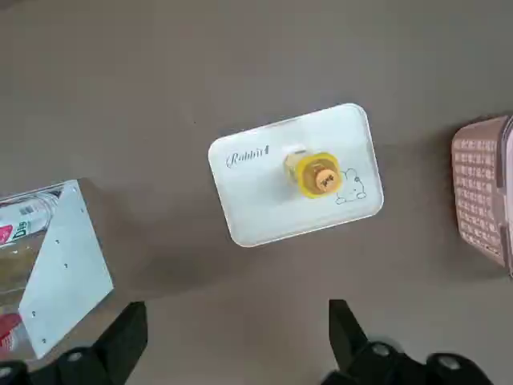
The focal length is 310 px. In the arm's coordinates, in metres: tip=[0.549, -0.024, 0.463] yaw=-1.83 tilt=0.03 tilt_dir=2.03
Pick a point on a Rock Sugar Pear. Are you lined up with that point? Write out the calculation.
Rock Sugar Pear: at (321, 174)
Going straight down, the gripper lands at: (259, 189)
Gap right in the image ~ 0.081 m
Gap up in the image ~ 0.046 m
Image right, in the arm's axes = (cos(yaw), sin(yaw)) = (cos(-1.83), sin(-1.83)) = (-0.256, -0.967)
Image up, in the arm's axes = (-sin(yaw), cos(yaw)) = (0.967, -0.256)
Move = gap right * image right + gap up * image up = 0.081 * (-0.256, -0.967) + 0.046 * (0.967, -0.256) = (0.024, -0.090) m
Target = tip + move = (0.549, -0.024) + (0.024, -0.090) = (0.573, -0.114) m
Distance to move = sqrt(0.024**2 + (-0.090)**2) = 0.093 m
Lined up (within 0.02 m)? 0.093 >= 0.02, so no
